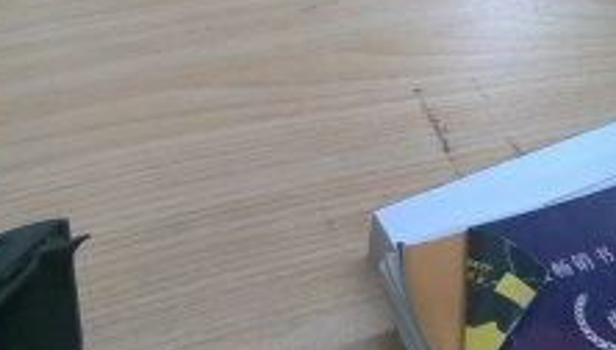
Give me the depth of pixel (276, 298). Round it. 6 in.
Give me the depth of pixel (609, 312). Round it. 5 in.
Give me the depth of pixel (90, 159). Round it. 7 in.
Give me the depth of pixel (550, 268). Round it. 5 in.
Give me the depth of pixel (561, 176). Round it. 6 in.
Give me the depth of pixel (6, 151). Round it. 8 in.
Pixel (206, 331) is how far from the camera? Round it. 6 in.
